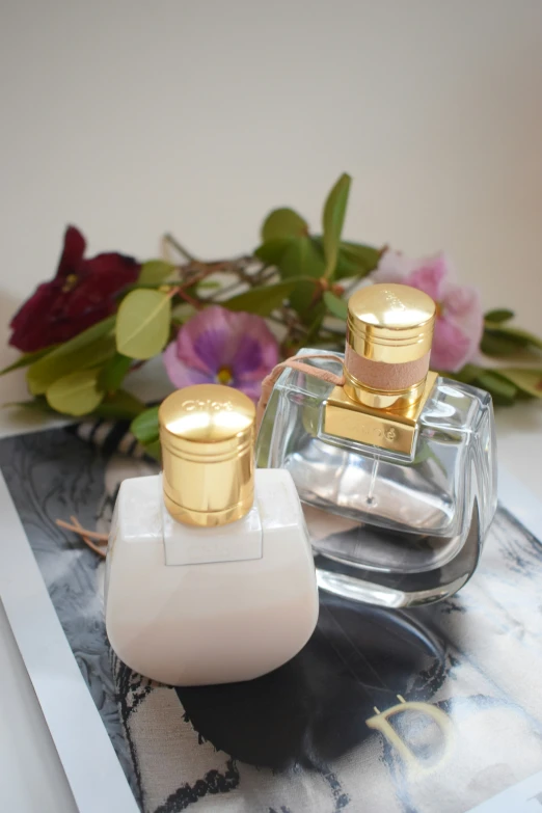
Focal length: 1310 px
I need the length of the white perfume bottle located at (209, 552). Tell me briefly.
Roughly 87 millimetres.

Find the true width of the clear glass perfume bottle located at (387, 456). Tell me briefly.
Maybe 76 millimetres.

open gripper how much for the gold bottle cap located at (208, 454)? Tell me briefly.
Just about 25 millimetres.

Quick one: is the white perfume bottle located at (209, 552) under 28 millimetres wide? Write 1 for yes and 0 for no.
0

